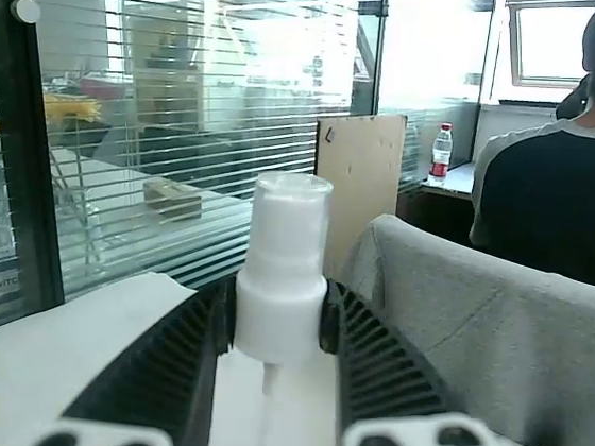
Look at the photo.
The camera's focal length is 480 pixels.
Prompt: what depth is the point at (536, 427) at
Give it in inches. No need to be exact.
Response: 22 inches

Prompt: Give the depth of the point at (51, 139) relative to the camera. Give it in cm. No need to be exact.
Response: 73 centimetres

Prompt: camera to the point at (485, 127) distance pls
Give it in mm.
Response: 2374 millimetres

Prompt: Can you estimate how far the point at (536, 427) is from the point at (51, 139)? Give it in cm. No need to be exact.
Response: 76 centimetres

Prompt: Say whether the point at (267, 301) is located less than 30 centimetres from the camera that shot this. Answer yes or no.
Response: yes

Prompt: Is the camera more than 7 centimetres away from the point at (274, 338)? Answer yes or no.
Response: yes

